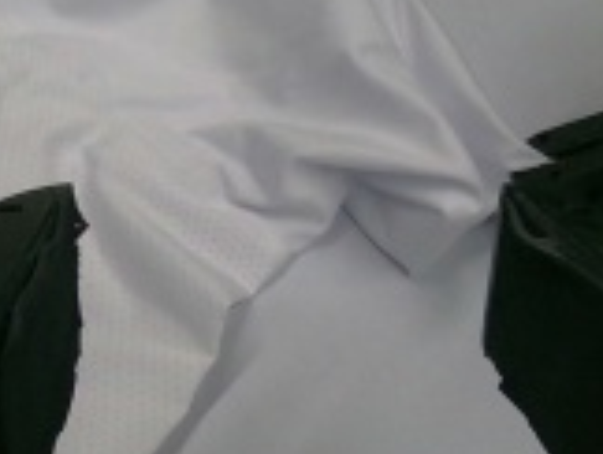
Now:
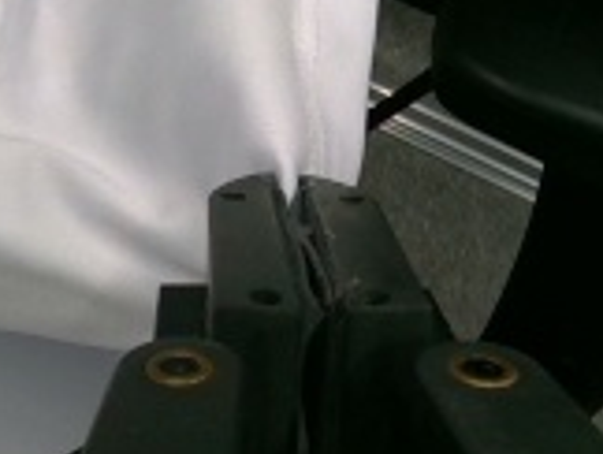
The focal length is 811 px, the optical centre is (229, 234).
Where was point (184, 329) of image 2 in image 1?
on the gripper
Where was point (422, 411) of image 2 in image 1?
on the gripper
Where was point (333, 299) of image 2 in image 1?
on the gripper
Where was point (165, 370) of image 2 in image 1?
on the gripper
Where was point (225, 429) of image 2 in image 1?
on the gripper
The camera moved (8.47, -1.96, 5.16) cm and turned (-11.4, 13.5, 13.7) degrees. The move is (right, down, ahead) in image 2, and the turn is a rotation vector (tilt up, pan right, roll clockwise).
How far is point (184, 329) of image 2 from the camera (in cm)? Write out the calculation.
Match in image 1: it moves with the camera, so can't triangulate
Estimated depth ~ 9.1 cm
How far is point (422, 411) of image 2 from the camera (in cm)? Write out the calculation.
Match in image 1: it moves with the camera, so can't triangulate
Estimated depth ~ 7.2 cm
